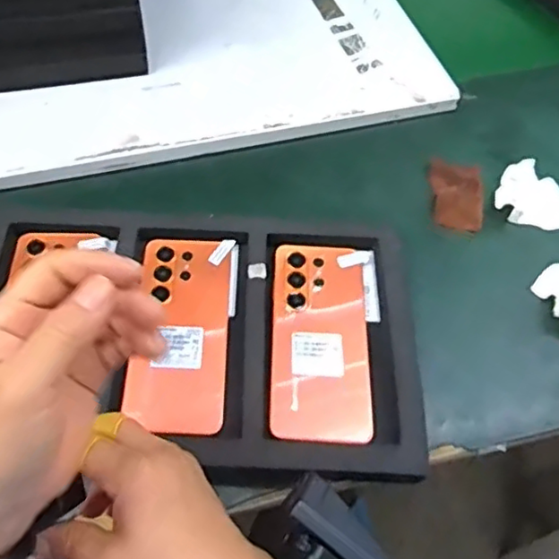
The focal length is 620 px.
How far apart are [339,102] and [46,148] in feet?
1.033

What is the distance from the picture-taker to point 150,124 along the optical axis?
63.4cm

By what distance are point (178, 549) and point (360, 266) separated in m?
0.299

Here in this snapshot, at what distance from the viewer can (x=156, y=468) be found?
14.07 inches

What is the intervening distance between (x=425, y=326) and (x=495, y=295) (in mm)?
79

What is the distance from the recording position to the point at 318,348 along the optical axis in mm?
525

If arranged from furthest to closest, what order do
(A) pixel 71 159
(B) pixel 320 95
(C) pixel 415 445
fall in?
(B) pixel 320 95
(A) pixel 71 159
(C) pixel 415 445

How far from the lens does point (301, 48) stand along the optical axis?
70.8 centimetres

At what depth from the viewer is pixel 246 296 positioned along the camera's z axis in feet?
1.761

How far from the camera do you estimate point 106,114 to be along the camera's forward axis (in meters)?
0.641

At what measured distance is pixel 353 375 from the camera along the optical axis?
20.38 inches

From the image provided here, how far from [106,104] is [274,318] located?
1.020 feet

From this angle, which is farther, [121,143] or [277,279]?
[121,143]

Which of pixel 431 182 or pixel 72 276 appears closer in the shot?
pixel 72 276

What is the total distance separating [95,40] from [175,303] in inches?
12.44

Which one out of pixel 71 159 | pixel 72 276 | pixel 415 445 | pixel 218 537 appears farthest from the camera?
pixel 71 159

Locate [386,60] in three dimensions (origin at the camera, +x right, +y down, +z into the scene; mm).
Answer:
(125, -257, 710)

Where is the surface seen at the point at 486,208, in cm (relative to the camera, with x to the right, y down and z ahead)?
(20.4, -7.2, 62.7)

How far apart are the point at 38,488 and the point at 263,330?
25.8cm

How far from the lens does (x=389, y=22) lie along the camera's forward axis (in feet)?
2.469

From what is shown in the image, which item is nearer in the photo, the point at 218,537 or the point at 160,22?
the point at 218,537

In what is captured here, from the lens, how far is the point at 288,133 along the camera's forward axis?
638 mm

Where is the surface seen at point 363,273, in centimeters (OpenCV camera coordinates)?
(7.4, -0.7, 56.8)
